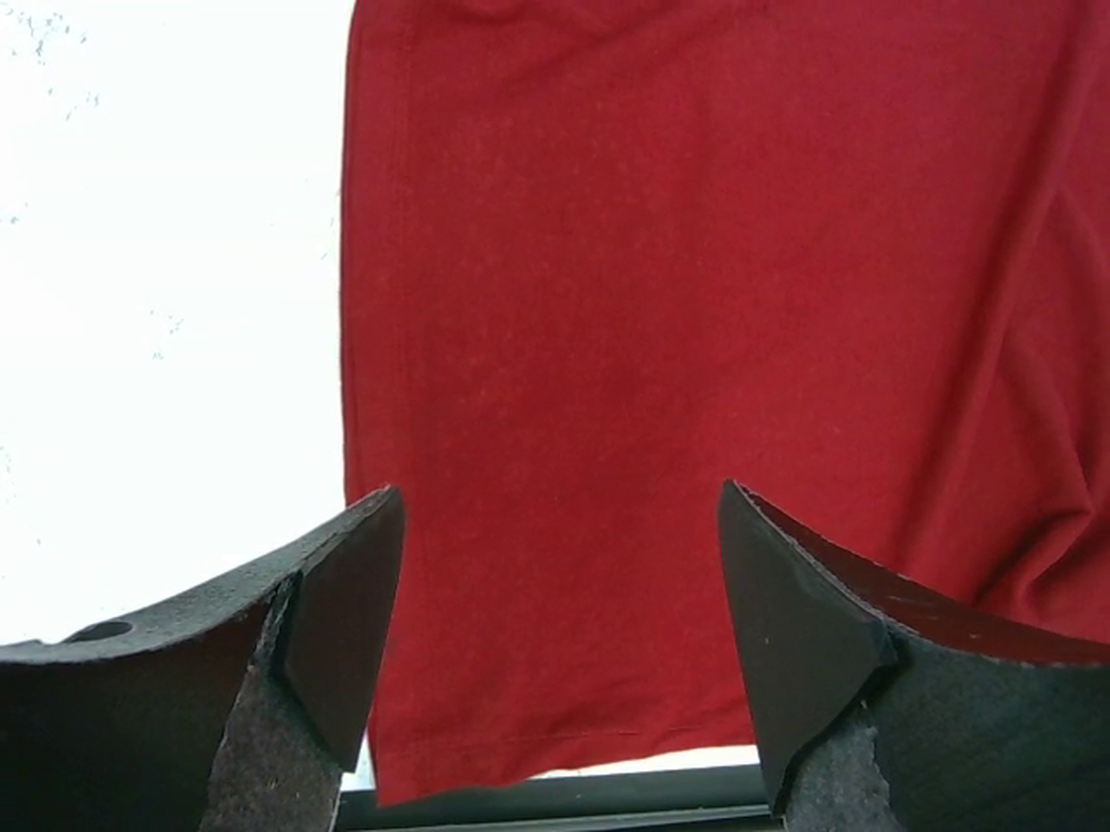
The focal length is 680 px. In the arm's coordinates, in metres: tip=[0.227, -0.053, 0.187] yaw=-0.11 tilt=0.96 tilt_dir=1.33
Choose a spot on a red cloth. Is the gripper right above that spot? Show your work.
Red cloth: pixel (672, 250)
Spot straight below the gripper: (489, 485)
Offset right in the picture ~ 0.090 m
Offset up in the picture ~ 0.117 m
Picture right, in the arm's axes = (cos(yaw), sin(yaw)) = (cos(-0.11), sin(-0.11)) = (0.994, -0.110)
Picture up, in the arm's axes = (-sin(yaw), cos(yaw)) = (0.110, 0.994)
Move = offset right * picture right + offset up * picture up = 0.090 * (0.994, -0.110) + 0.117 * (0.110, 0.994) = (0.102, 0.106) m
Goal = tip + move = (0.227, -0.053) + (0.102, 0.106) = (0.329, 0.053) m
Length of the move = sqrt(0.102**2 + 0.106**2) = 0.147 m
Lined up (within 0.02 m)? 0.147 >= 0.02, so no
